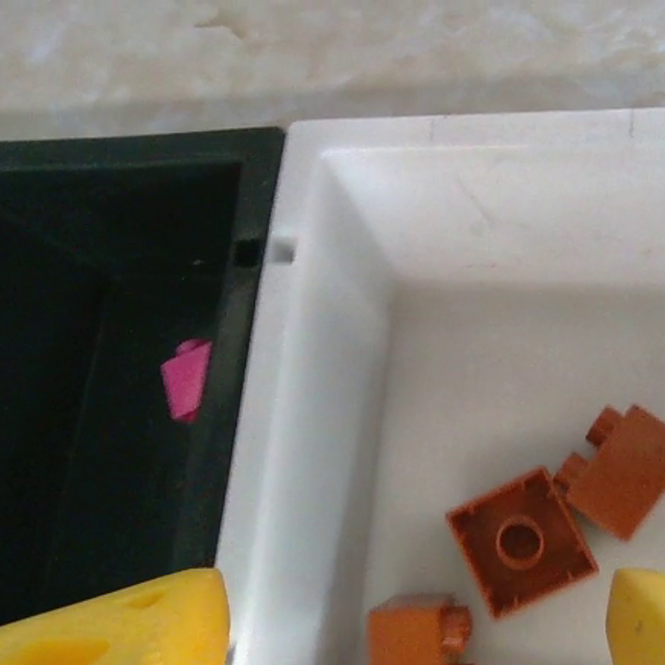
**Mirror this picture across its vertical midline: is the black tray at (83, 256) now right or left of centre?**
Right

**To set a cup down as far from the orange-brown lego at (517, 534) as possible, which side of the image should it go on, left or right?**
Left

